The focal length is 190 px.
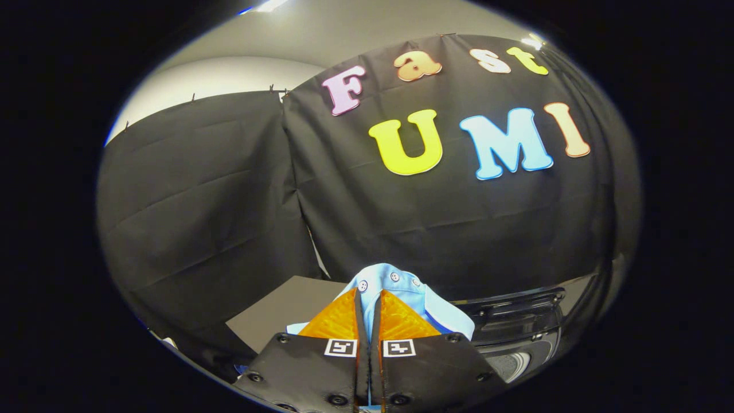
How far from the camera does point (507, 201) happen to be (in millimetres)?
624

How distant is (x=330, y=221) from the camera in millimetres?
948

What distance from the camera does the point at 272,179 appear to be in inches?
33.07

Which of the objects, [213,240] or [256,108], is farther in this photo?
[256,108]

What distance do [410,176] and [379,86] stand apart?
55.5cm

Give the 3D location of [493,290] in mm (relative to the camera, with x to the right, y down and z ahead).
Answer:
(616, 445, 737)

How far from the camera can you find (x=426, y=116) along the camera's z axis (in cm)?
68.8

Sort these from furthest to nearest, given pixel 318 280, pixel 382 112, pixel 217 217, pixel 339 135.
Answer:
1. pixel 339 135
2. pixel 382 112
3. pixel 217 217
4. pixel 318 280

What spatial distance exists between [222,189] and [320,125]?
615mm

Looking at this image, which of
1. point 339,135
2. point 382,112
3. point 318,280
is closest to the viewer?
point 318,280

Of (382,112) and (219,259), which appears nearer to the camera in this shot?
(219,259)

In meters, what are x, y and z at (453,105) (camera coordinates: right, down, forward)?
(0.344, -0.527, 0.614)

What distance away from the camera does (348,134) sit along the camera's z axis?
0.847 meters

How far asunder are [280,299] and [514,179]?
92.8 centimetres

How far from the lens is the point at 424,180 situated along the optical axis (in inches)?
30.72

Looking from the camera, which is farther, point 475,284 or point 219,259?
point 475,284

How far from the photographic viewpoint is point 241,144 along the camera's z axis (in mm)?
721

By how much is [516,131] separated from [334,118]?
86.5 centimetres

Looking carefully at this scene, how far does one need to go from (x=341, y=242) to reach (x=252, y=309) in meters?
0.646

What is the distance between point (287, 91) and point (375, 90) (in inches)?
27.77

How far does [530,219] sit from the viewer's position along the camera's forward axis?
0.586m

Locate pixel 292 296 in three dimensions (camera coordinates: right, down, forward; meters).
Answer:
(-0.206, 0.242, 0.410)

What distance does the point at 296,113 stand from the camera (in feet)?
2.909
